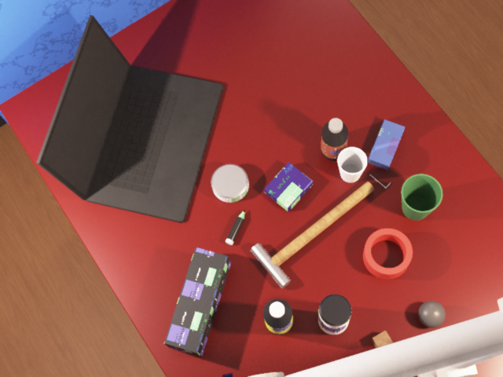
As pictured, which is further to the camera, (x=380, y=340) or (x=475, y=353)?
(x=380, y=340)

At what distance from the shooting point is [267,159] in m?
1.819

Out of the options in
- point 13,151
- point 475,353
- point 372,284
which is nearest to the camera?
point 475,353

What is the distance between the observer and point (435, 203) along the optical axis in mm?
1690

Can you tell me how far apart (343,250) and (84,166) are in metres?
0.617

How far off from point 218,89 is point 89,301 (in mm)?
1142

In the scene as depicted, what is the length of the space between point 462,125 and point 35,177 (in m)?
1.572

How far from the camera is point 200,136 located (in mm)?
1837

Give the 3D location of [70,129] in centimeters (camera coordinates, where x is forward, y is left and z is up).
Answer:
(169.7, 39.6, 13.0)

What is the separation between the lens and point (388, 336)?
163.5 cm

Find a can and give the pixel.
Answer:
[229,183]

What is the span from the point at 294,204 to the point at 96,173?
47.0 cm

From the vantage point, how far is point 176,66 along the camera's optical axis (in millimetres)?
1916

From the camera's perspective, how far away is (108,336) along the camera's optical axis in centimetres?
265.1

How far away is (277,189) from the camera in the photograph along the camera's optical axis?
176.5 centimetres

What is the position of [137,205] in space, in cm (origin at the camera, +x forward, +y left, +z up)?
(179.1, 26.4, -3.9)

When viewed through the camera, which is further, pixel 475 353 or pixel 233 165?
pixel 233 165

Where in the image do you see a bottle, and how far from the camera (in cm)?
(278, 316), 155.6 cm

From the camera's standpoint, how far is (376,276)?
1.711m
